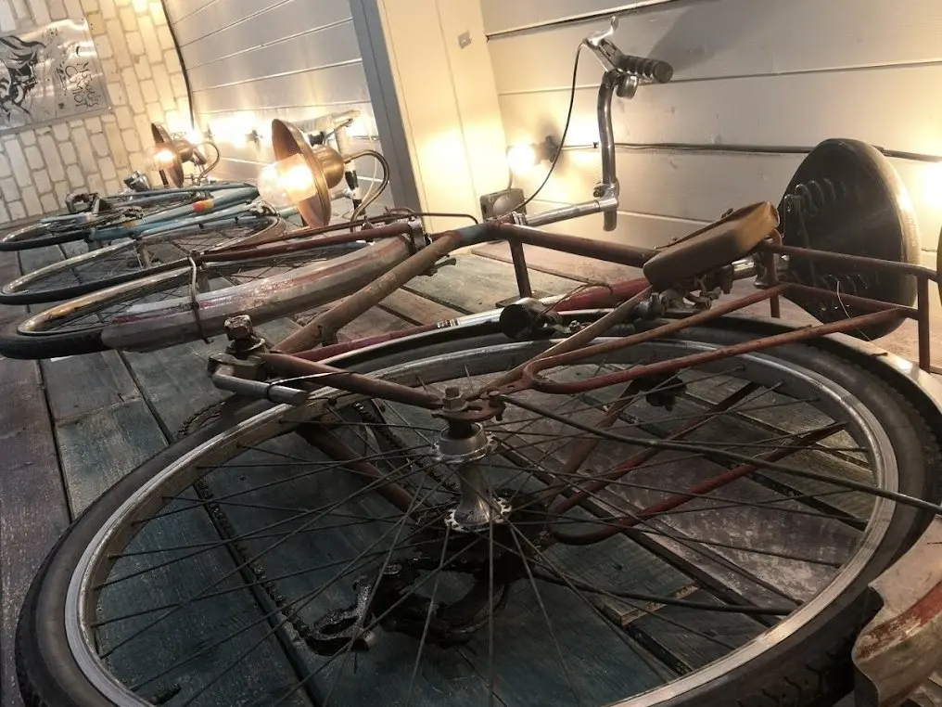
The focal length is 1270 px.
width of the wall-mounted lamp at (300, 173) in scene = 0.7 ft
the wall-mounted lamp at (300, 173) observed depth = 7.8 ft
